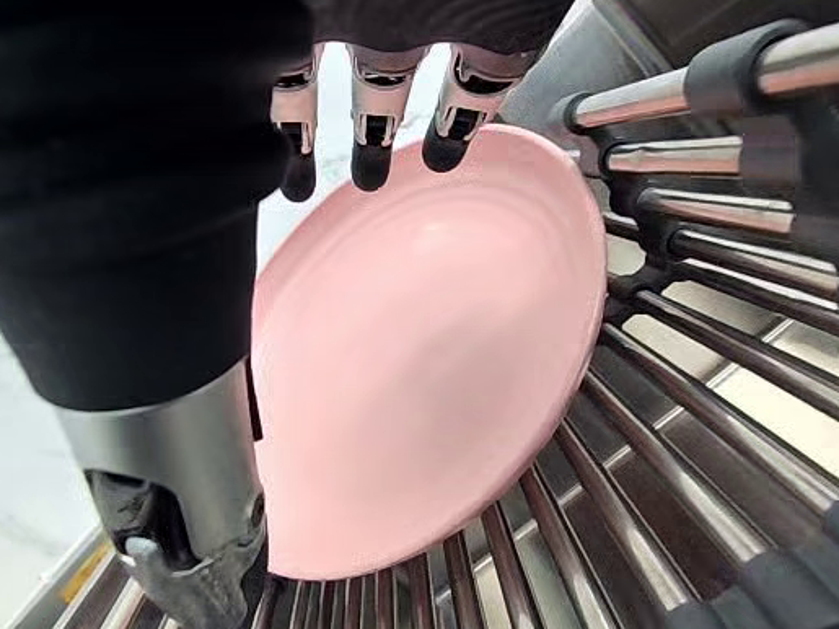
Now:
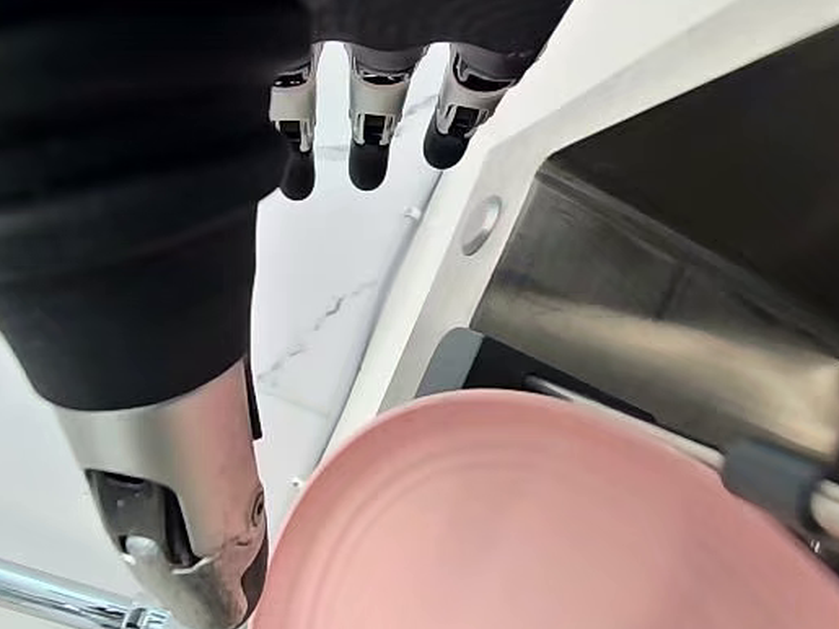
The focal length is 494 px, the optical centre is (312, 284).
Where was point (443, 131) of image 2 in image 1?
on the gripper
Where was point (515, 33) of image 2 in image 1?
on the gripper
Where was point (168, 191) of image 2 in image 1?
on the gripper
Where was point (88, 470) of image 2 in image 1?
on the gripper
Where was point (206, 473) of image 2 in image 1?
on the gripper
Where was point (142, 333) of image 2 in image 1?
on the gripper
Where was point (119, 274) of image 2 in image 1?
on the gripper
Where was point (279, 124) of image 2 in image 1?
on the gripper
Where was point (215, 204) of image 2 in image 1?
on the gripper
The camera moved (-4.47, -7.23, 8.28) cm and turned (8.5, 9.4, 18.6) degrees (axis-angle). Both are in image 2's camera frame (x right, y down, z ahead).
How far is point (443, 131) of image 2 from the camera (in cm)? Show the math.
Same point in image 1: it moves with the camera, so can't triangulate
Depth: about 14.4 cm
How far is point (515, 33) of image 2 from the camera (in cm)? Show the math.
Same point in image 1: it moves with the camera, so can't triangulate
Depth: about 8.4 cm
